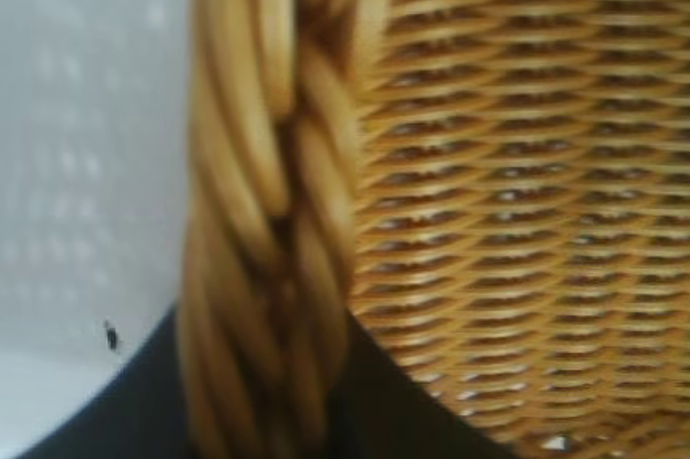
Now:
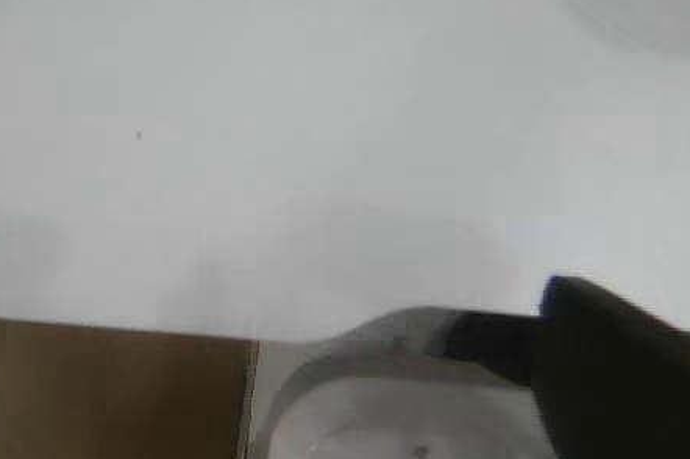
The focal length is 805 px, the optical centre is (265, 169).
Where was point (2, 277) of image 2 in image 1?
out of view
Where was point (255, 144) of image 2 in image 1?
out of view
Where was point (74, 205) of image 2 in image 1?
out of view
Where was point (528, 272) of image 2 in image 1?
out of view
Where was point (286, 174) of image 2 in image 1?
out of view
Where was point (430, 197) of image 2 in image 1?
out of view
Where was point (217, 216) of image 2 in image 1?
out of view
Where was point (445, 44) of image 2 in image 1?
out of view
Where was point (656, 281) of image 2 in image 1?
out of view
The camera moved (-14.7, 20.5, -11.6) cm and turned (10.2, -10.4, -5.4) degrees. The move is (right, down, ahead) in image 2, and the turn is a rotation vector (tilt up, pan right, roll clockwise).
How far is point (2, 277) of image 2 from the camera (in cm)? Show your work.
In image 1: out of view, so can't triangulate
Estimated depth ~ 33.8 cm
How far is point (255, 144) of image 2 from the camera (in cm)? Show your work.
In image 1: out of view, so can't triangulate
Estimated depth ~ 32.8 cm
